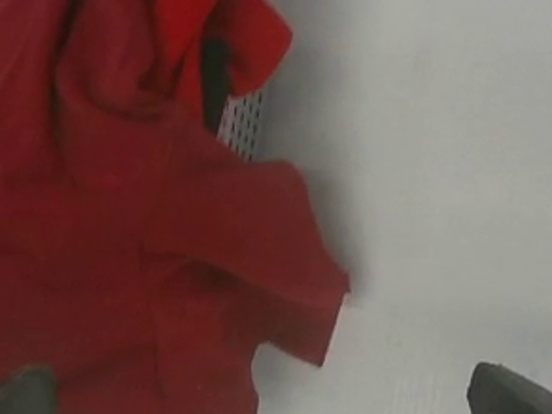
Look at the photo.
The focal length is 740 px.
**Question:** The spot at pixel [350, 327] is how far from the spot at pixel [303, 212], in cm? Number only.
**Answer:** 8.7

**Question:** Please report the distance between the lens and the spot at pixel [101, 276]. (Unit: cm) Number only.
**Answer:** 35.9

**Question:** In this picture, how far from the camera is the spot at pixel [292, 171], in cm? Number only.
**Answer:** 42.9

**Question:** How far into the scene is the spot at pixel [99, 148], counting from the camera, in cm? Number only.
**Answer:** 35.3

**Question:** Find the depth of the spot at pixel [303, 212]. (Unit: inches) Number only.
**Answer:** 16.6

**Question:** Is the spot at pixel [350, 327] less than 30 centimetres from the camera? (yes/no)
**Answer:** no

